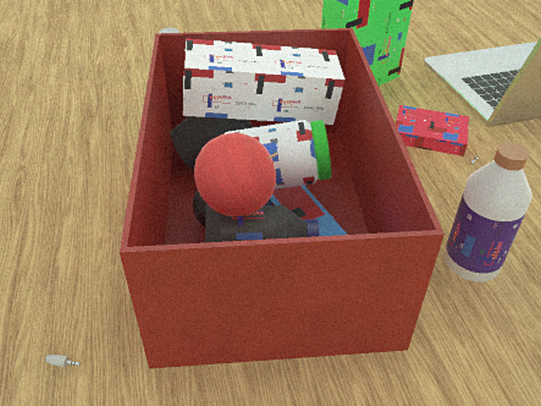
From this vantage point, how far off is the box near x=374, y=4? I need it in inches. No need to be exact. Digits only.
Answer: 32
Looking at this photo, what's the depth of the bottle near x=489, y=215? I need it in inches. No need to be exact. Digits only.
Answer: 22
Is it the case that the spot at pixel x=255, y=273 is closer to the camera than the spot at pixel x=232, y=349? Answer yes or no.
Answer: Yes
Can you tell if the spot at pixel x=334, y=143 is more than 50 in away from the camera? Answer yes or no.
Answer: No
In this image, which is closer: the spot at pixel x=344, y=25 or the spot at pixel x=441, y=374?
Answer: spot at pixel x=441, y=374
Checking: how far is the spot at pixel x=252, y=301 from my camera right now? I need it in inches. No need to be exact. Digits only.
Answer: 19
